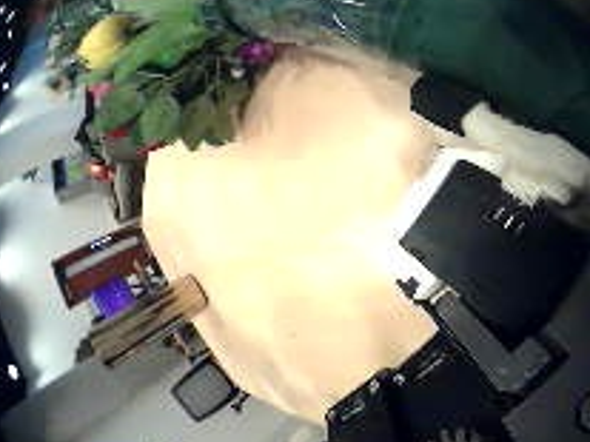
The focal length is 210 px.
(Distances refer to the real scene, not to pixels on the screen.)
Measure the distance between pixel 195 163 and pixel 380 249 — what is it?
0.285m

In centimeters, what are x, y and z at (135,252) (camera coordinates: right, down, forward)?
(-309.2, 52.3, 362.4)

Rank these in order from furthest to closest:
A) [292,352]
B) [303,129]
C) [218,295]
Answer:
[218,295] → [292,352] → [303,129]

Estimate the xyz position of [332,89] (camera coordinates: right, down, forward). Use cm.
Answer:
(2.6, -10.0, 15.0)

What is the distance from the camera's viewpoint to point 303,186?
7.67 inches

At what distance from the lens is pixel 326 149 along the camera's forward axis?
0.169 metres

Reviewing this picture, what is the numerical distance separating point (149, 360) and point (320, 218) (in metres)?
2.949

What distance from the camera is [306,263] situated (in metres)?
0.222

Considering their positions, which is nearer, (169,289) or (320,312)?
(320,312)

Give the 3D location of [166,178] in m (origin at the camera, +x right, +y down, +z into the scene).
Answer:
(-0.262, -0.091, 0.409)

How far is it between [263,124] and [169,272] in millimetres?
645

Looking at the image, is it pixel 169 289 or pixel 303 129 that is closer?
pixel 303 129

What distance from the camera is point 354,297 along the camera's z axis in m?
0.193

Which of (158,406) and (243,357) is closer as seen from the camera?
(243,357)

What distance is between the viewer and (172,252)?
0.541 metres

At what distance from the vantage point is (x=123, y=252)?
11.473 feet

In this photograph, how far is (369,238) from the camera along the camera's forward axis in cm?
16.6

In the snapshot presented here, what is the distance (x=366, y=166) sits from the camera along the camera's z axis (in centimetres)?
15.2

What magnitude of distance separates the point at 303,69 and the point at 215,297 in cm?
44.1

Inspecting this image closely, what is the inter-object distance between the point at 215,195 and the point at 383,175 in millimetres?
232

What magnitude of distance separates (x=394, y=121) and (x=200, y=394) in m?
2.425

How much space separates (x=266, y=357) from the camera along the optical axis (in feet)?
1.265

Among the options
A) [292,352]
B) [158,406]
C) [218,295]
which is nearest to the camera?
[292,352]
